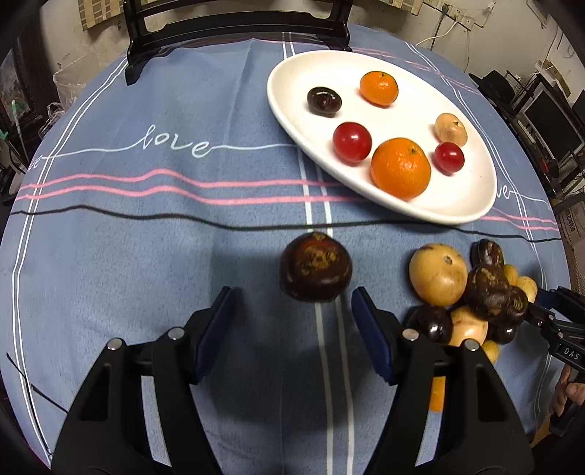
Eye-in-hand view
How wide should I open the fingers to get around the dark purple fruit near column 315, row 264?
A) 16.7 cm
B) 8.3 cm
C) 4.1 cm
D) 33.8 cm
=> C)
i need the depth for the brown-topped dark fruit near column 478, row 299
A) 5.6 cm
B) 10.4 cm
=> B)
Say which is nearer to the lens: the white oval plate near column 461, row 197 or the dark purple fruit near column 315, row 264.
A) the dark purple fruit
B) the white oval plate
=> A)
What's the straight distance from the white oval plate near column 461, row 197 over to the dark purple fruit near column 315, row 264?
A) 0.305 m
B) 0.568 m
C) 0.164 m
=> C)
